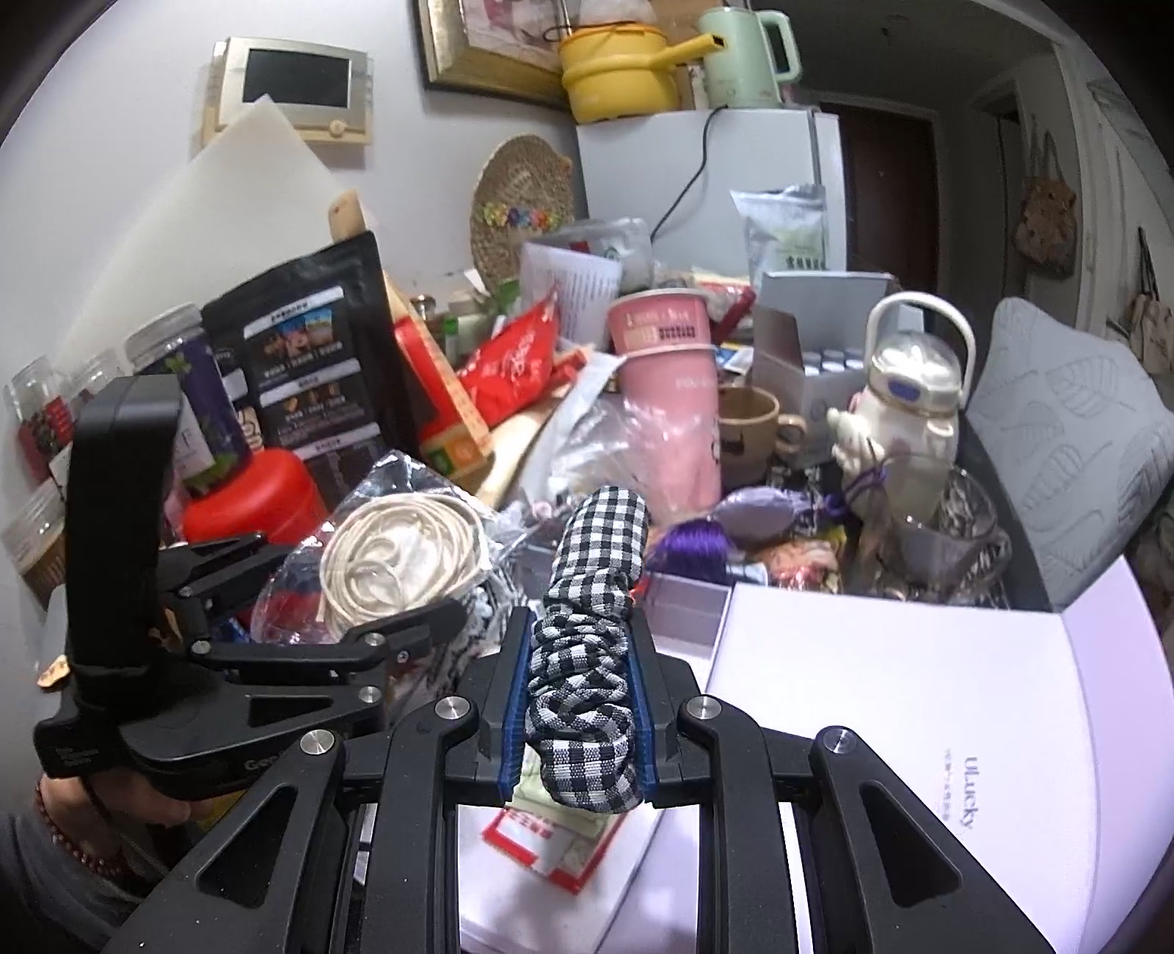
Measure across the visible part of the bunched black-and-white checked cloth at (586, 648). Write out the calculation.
Physical size ≈ 2.2 cm
Edge pixels: (533, 647), (627, 650)
Apparent size = √((627 - 533)² + (650 - 647)²) = 94 px
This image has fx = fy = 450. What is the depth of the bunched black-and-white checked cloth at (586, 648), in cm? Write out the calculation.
Distance = focal length × physical size / apparent size = 450 × 2.2 / 94 = 10.5 cm
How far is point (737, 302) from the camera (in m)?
0.332
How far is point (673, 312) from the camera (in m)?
0.305
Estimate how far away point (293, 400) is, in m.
0.276
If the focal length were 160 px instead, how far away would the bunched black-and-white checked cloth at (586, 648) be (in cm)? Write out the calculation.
Distance = focal length × physical size / apparent size = 160 × 2.2 / 94 = 3.7 cm
